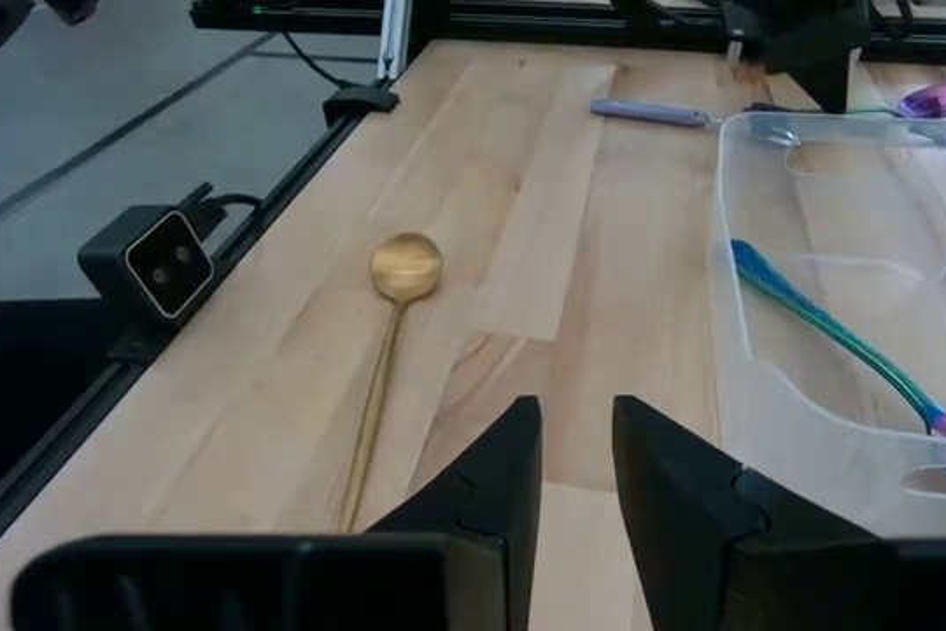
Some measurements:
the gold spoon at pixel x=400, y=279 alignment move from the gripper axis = left: 8.3 cm, down: 3.2 cm
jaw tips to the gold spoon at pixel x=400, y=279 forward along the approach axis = 19.7 cm
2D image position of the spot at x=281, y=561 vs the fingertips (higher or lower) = lower
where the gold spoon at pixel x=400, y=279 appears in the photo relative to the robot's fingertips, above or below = above
